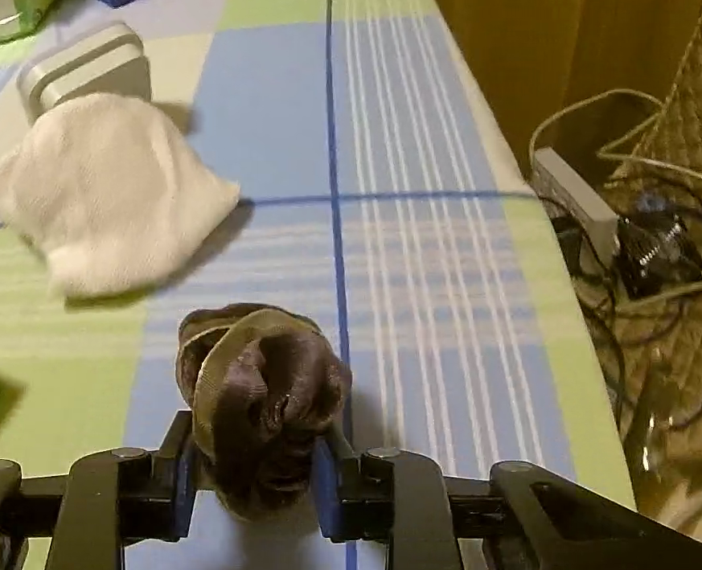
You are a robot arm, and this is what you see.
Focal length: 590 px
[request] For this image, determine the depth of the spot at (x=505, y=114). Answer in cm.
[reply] About 77 cm.
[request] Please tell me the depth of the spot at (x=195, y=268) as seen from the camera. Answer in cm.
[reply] About 24 cm.
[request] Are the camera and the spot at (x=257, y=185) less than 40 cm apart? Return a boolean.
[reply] True
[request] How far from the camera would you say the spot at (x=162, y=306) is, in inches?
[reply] About 9 in.
